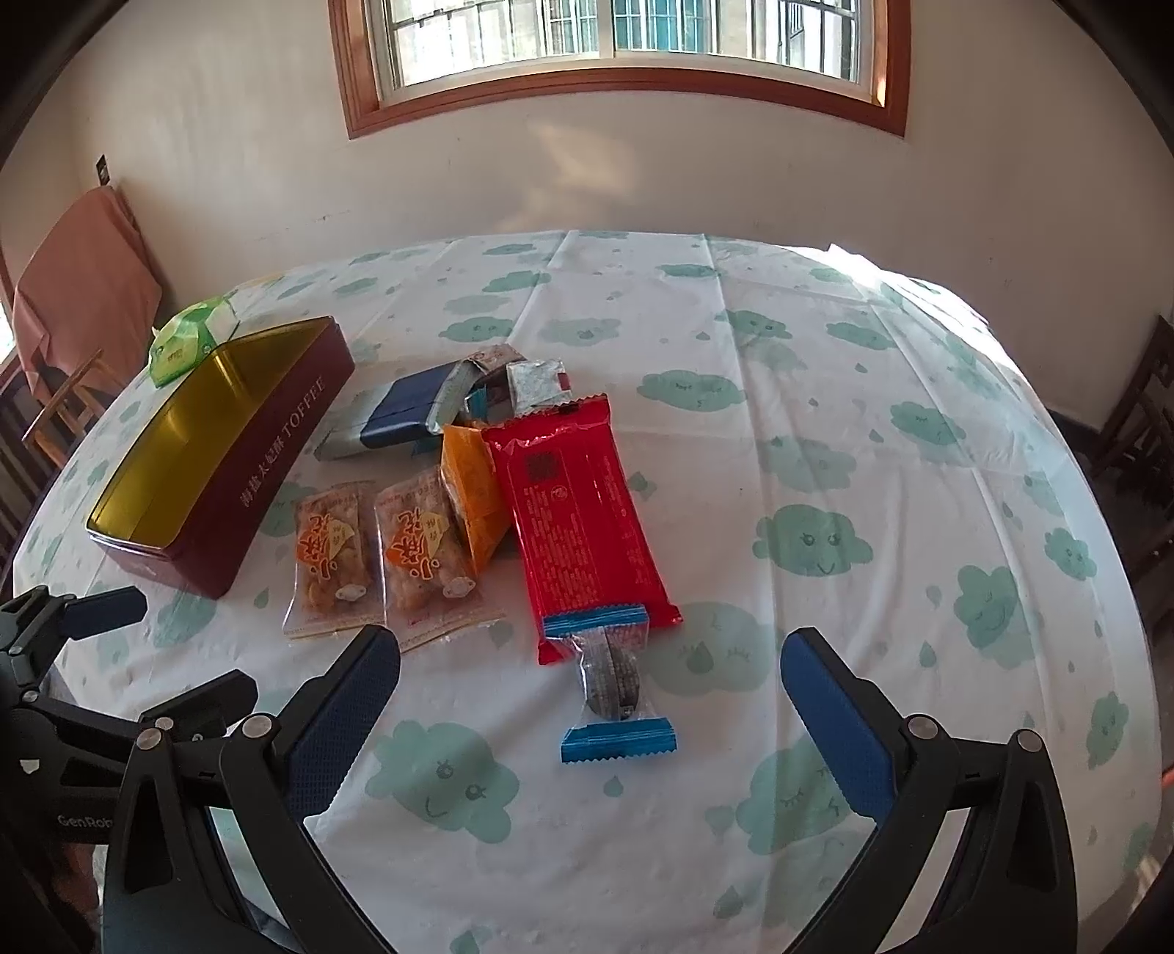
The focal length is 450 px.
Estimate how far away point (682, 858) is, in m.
0.12
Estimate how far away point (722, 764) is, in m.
0.15
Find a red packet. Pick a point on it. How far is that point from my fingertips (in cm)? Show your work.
Where the fingertips would meet: at (592, 622), depth ≈ 12.9 cm
Red packet: at (585, 548), depth ≈ 18.8 cm
Ahead = object depth - fingertip depth = 18.8 - 12.9 = 5.9 cm
Right of the fingertips ≈ -0.3 cm
Down from the fingertips ≈ -1.5 cm
Total distance = sqrt(ahead^2 + right^2 + down^2) = sqrt(5.9^2 + (-0.3)^2 + (-1.5)^2) = 6.1 cm
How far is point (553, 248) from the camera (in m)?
0.49
